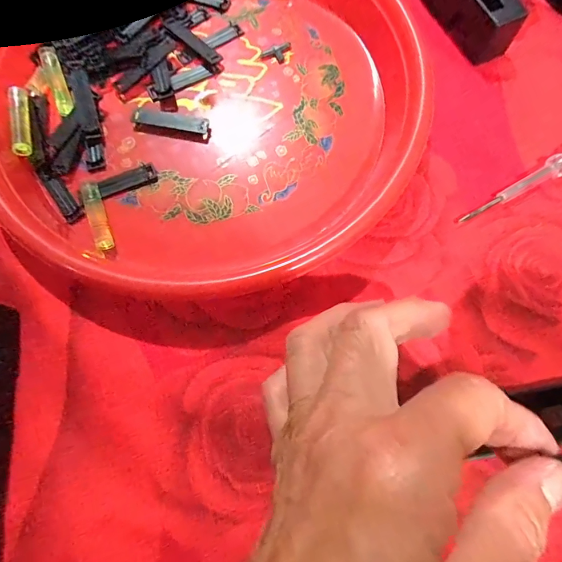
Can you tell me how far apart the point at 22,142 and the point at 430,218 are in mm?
238

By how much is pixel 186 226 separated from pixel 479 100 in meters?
0.197

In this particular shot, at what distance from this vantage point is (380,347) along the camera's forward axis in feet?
0.471

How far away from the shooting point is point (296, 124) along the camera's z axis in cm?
24.0

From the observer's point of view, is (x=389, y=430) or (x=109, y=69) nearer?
(x=389, y=430)

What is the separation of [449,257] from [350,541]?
0.162m

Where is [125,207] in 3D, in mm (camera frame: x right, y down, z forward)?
(-88, -42, 224)

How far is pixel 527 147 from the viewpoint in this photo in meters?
0.242

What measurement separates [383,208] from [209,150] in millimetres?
107

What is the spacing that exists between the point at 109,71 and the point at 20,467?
224mm

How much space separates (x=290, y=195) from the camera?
22.8cm

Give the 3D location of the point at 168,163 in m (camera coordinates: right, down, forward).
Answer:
(-0.066, -0.069, 0.233)

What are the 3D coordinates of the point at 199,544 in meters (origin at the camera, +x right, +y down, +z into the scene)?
(-0.037, 0.119, 0.179)

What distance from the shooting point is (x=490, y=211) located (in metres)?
0.225

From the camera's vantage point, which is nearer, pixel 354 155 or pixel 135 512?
pixel 135 512

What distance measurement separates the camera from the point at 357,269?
21.5cm

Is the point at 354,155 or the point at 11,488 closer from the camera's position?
the point at 11,488

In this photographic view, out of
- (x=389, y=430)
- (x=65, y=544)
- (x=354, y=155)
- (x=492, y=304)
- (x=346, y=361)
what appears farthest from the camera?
(x=354, y=155)

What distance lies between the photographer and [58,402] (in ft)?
0.650

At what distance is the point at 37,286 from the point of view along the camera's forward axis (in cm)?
21.2

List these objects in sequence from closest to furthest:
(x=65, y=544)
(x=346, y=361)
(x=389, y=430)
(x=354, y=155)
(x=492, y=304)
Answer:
(x=389, y=430) < (x=346, y=361) < (x=65, y=544) < (x=492, y=304) < (x=354, y=155)

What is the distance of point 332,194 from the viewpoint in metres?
0.228

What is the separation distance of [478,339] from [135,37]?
0.270 meters
